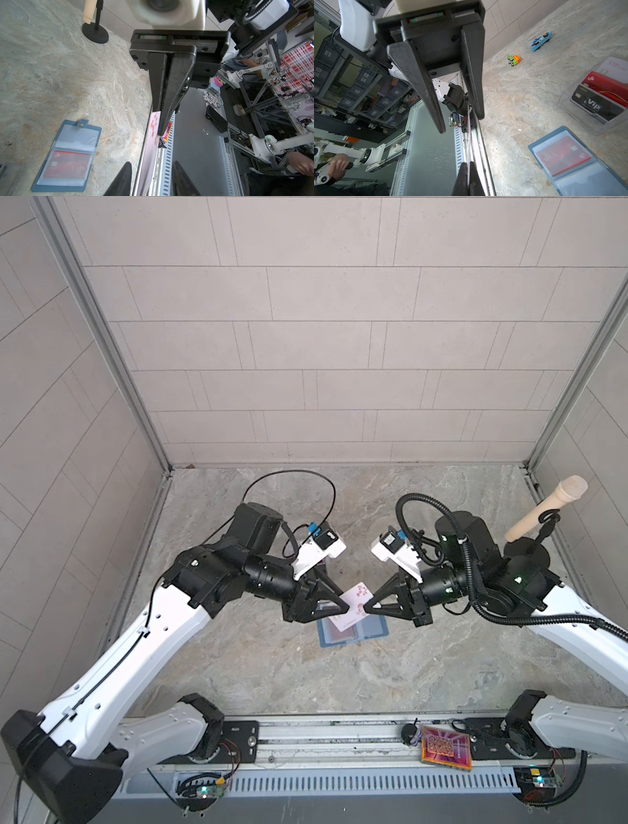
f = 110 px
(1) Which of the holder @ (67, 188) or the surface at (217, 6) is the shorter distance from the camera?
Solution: the surface at (217, 6)
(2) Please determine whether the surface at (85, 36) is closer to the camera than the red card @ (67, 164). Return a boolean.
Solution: false
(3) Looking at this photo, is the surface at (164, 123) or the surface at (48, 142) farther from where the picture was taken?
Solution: the surface at (48, 142)
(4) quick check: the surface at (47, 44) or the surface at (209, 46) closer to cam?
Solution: the surface at (209, 46)
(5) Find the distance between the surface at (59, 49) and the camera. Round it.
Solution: 0.41 m
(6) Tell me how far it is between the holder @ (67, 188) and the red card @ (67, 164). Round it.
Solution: 0.05 m
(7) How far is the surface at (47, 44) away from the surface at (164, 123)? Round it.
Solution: 0.53 m
